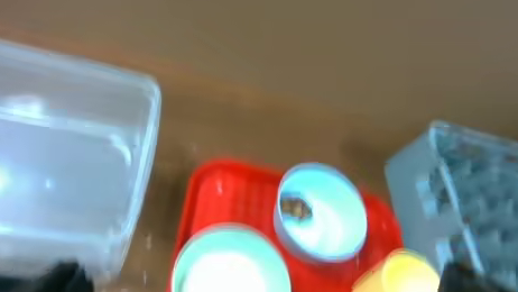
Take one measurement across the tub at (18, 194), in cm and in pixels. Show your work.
Real span ≈ 21.9 cm
Edges: (9, 276), (35, 50)
Span in the image = sqrt((35 - 9)^2 + (276 - 50)^2) = 227 px
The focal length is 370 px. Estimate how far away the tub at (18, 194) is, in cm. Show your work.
Depth = focal length * real span / span in the image = 370 * 21.9 / 227 = 35.7 cm
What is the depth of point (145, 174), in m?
0.33
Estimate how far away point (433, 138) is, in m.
0.51
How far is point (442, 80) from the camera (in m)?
0.59
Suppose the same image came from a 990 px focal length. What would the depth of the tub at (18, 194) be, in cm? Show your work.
Depth = focal length * real span / span in the image = 990 * 21.9 / 227 = 95.5 cm
